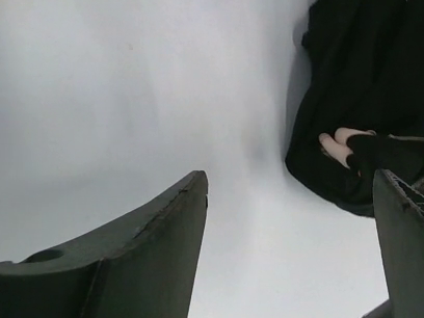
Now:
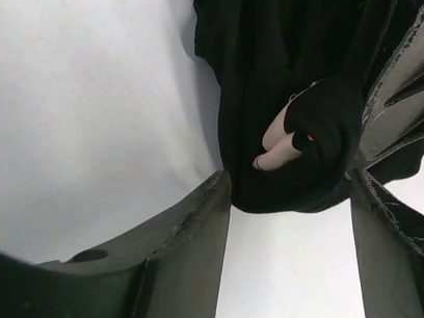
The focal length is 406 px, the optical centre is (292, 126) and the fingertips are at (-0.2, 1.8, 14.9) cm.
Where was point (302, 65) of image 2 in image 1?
[383, 85]
